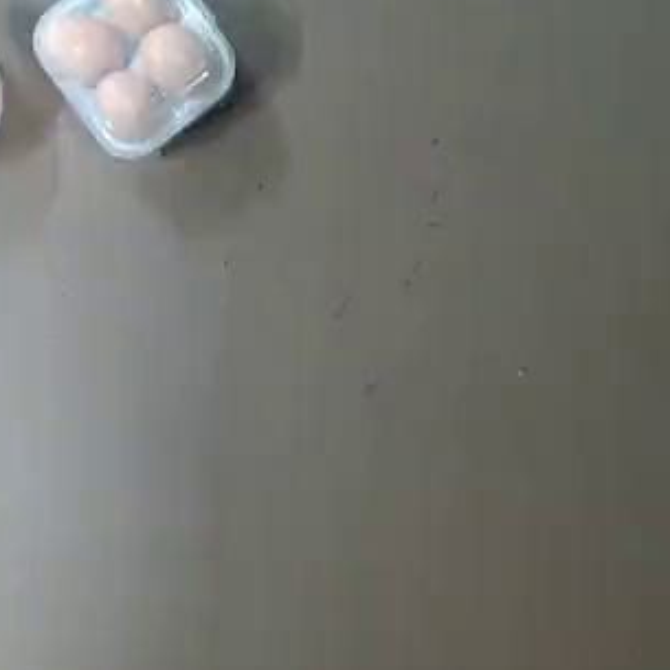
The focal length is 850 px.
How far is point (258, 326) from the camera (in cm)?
59.1
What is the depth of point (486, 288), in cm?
58.4
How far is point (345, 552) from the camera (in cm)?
61.2
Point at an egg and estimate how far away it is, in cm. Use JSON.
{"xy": [82, 47], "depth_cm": 51.2}
